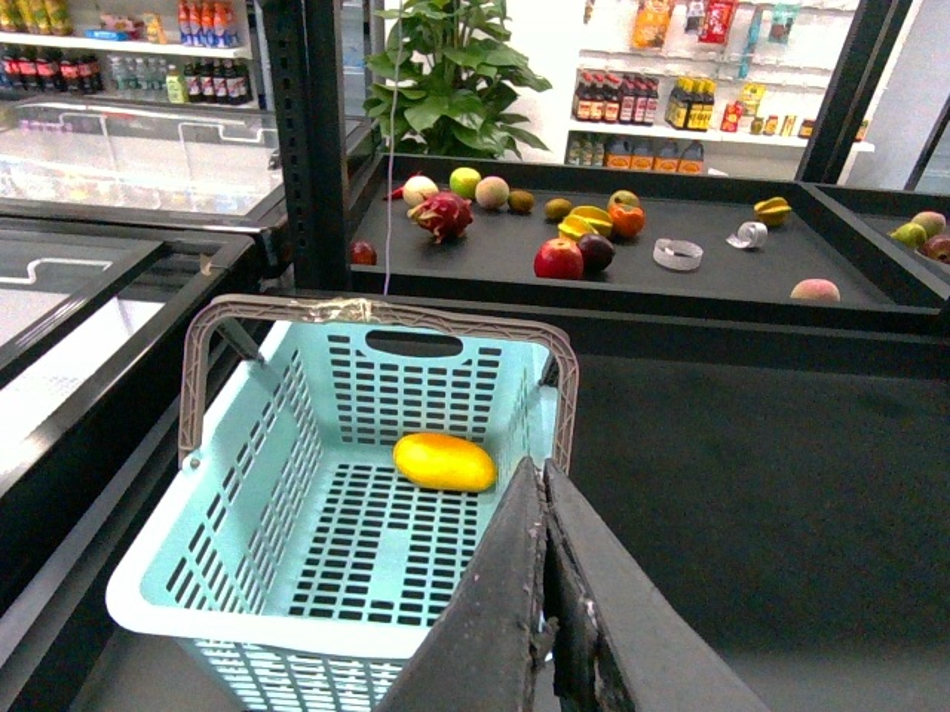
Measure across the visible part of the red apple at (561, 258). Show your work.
True size ≈ 9.2 cm
Edges: (535, 258), (582, 258)
Size in the image = 582 − 535 = 47 px
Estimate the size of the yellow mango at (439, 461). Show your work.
True size ≈ 11.8 cm
Edges: (393, 458), (495, 465)
Size in the image = √((495 − 393)² + (465 − 458)²) = 102 px
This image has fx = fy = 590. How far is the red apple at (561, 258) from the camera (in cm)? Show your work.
Distance = focal length × true size / size in the image = 590 × 9.2 / 47 = 115.5 cm
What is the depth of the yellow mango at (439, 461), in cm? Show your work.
Distance = focal length × true size / size in the image = 590 × 11.8 / 102 = 68.3 cm
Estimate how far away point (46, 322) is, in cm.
66.9
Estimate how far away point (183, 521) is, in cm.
41.5
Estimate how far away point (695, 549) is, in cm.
65.3
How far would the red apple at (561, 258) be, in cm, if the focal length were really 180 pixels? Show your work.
Distance = focal length × true size / size in the image = 180 × 9.2 / 47 = 35.2 cm
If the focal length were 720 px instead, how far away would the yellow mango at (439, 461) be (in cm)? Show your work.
Distance = focal length × true size / size in the image = 720 × 11.8 / 102 = 83.3 cm
